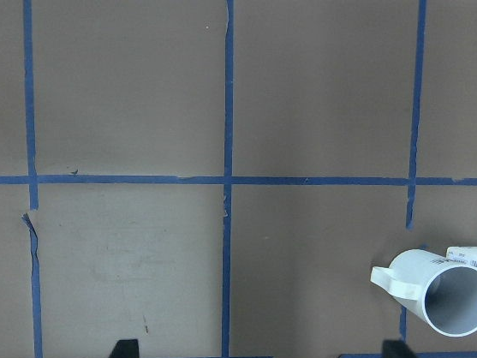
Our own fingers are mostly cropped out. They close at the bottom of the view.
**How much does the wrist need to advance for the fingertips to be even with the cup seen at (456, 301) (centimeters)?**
32.0cm more.

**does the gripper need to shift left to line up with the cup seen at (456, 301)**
no

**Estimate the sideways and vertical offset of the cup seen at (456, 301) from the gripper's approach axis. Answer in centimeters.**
The gripper should go 26.7cm to the right and 9.5cm down.

